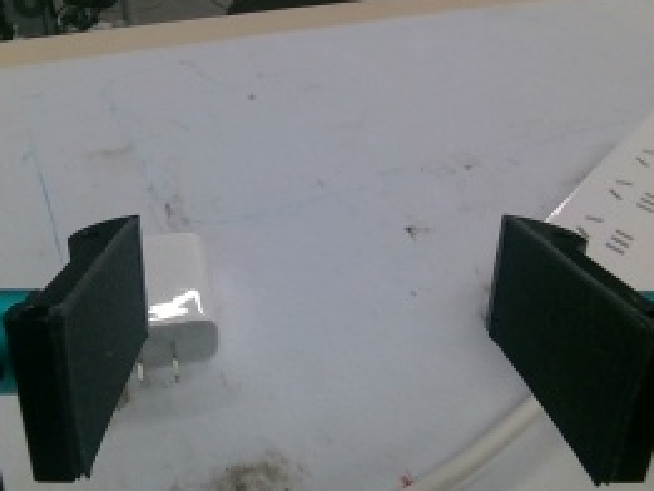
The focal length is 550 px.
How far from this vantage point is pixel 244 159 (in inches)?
12.56

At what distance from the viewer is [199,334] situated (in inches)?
7.95

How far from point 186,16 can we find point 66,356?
2.162 meters

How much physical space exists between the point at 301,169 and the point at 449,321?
0.412 feet

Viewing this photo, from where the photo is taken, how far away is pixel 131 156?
30.8 centimetres

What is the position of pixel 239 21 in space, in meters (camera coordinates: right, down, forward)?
(-0.077, -0.196, 0.469)

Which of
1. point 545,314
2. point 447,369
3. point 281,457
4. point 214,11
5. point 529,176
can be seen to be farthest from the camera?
point 214,11

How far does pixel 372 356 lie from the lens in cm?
23.1

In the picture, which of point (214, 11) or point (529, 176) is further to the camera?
point (214, 11)

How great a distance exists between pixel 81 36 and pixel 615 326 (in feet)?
1.533

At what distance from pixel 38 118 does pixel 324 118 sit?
0.182 meters

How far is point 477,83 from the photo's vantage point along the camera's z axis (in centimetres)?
42.4

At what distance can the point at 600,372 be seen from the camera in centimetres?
8.4

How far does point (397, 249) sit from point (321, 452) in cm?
11.7

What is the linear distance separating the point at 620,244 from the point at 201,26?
36.0 centimetres

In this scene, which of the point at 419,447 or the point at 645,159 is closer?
the point at 419,447

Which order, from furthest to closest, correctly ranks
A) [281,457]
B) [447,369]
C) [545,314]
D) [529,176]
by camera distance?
[529,176] → [447,369] → [281,457] → [545,314]

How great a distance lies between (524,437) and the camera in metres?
0.215

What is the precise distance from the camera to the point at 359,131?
0.357m

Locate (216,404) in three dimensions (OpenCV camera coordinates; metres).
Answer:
(-0.042, 0.061, 0.204)

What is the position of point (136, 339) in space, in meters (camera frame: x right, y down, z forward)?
(-0.035, 0.017, 0.097)

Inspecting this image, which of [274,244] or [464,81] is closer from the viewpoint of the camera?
[274,244]

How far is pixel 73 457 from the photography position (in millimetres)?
72
